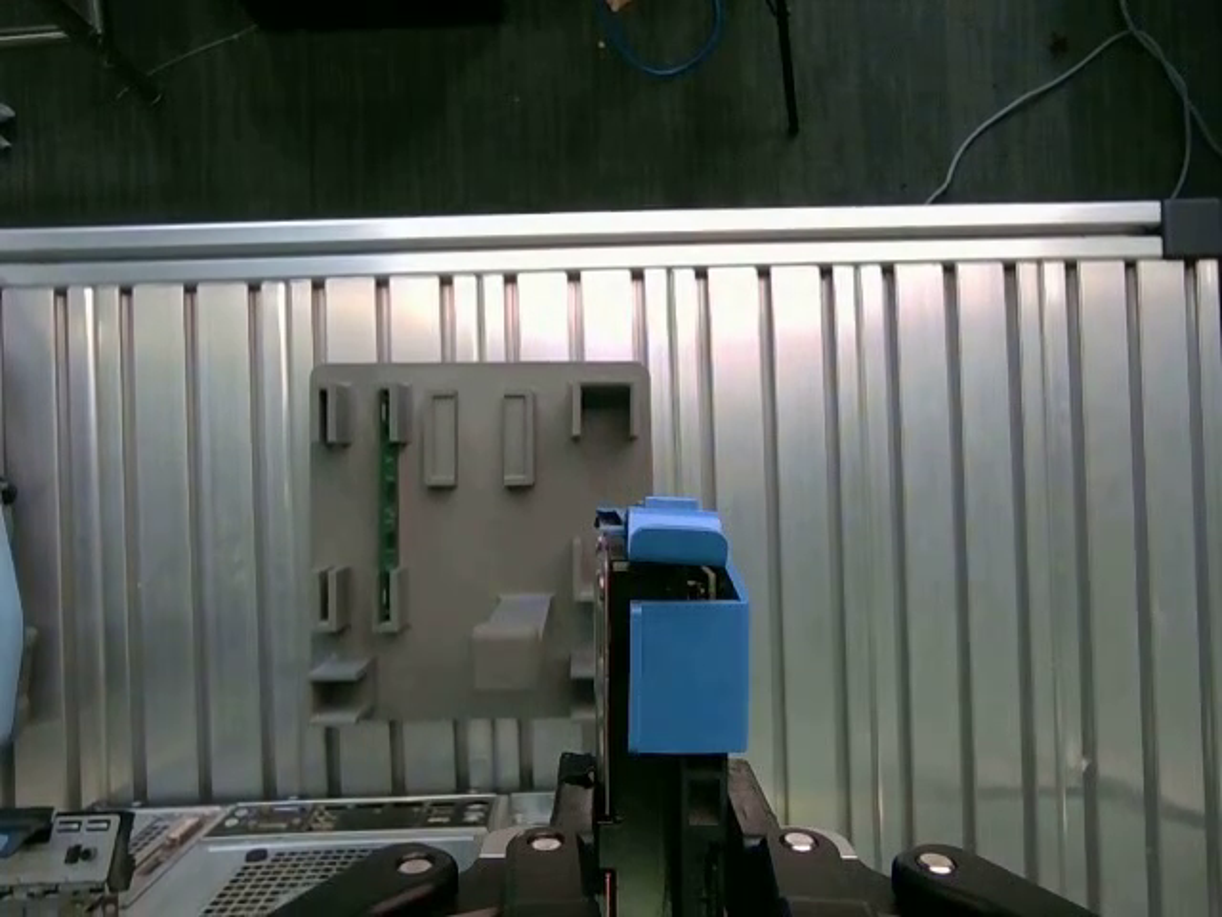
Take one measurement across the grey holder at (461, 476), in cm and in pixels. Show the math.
Actual size ≈ 21.2 cm
Edges: (480, 365), (480, 717)
Size in pixels = 717 − 365 = 352 px
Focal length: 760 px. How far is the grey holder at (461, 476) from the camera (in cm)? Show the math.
Distance from the camera = focal length × actual size ÷ size in pixels = 760 × 21.2 ÷ 352 = 45.8 cm
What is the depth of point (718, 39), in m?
1.294
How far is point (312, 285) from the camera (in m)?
0.462
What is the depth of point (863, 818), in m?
0.470
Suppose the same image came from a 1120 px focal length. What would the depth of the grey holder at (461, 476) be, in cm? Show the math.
Distance from the camera = focal length × actual size ÷ size in pixels = 1120 × 21.2 ÷ 352 = 67.5 cm
